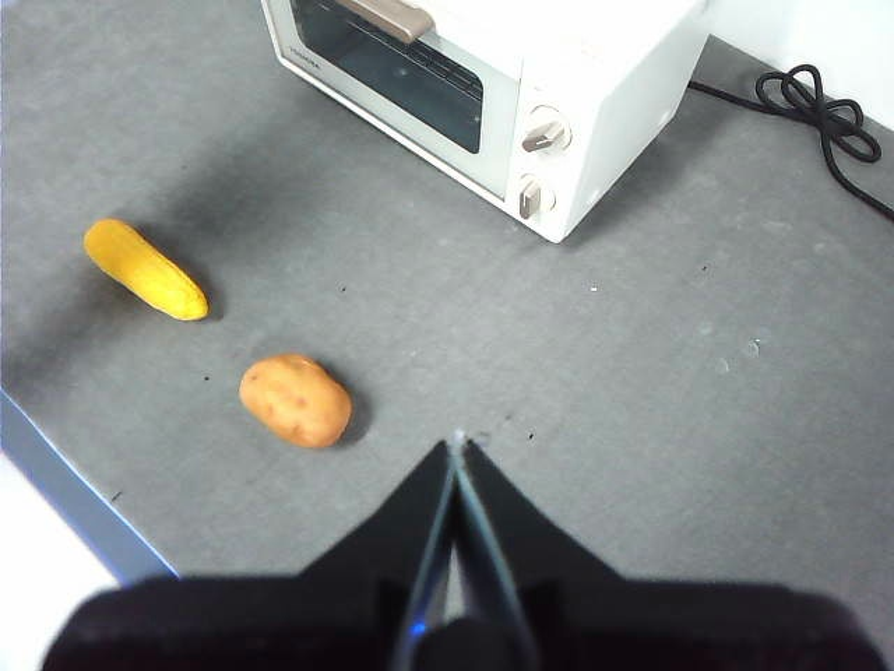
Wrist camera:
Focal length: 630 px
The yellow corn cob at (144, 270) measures 4.0 cm across.
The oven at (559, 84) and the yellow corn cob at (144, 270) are 37.4 cm apart.
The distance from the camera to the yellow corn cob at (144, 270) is 54.3 cm.
